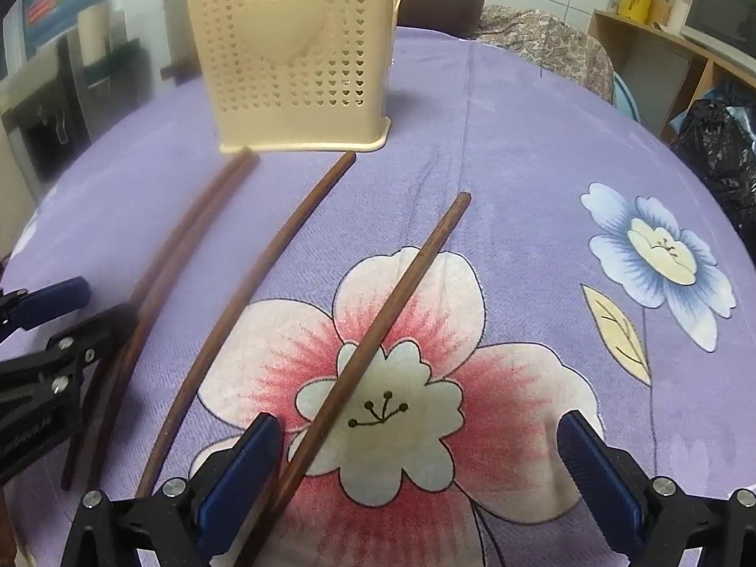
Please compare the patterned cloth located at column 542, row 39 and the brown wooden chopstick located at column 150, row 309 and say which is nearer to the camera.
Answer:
The brown wooden chopstick
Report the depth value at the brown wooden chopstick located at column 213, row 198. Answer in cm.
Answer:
Approx. 17.7 centimetres
